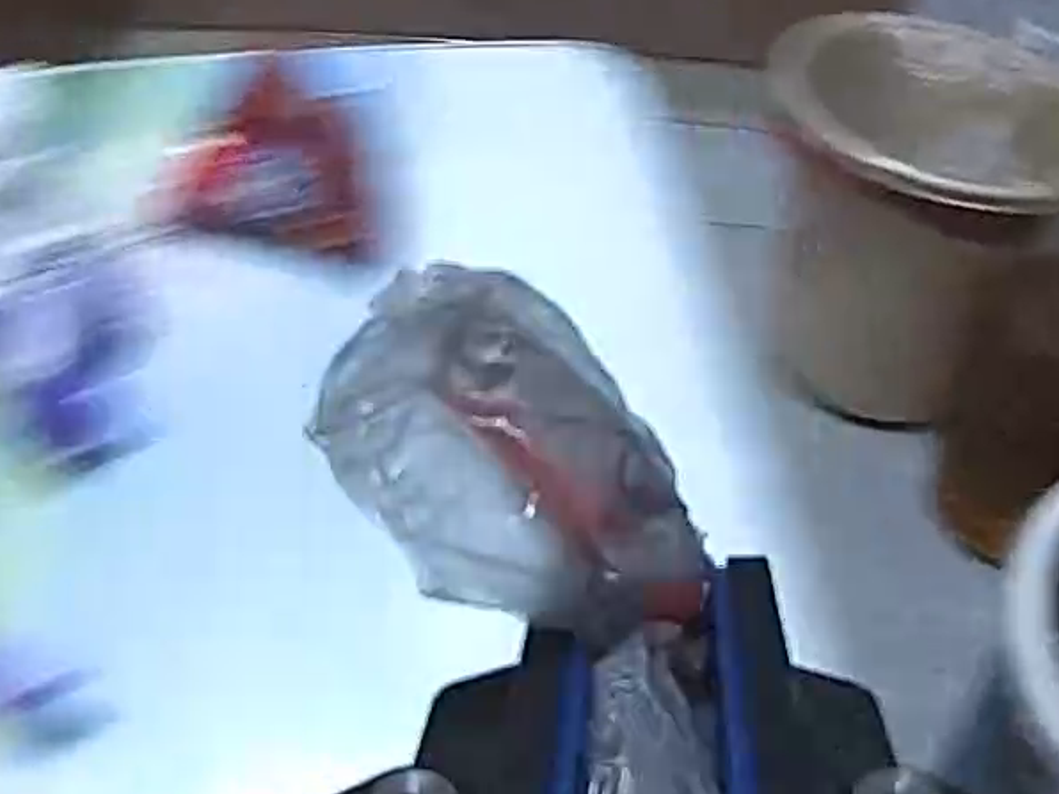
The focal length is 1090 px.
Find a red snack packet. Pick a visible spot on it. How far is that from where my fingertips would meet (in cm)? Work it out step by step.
Where the fingertips would meet: pixel (655, 586), depth ≈ 13.1 cm
Red snack packet: pixel (272, 174), depth ≈ 32.8 cm
Ahead = object depth - fingertip depth = 32.8 - 13.1 = 19.7 cm
Right of the fingertips ≈ -12.1 cm
Down from the fingertips ≈ -7.5 cm
Straight-line distance = √(ahead² + right² + down²) = √(19.7² + (-12.1)² + (-7.5)²) = 24.3 cm
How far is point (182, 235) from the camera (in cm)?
33.6
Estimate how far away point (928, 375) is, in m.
0.873
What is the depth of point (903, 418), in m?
0.912
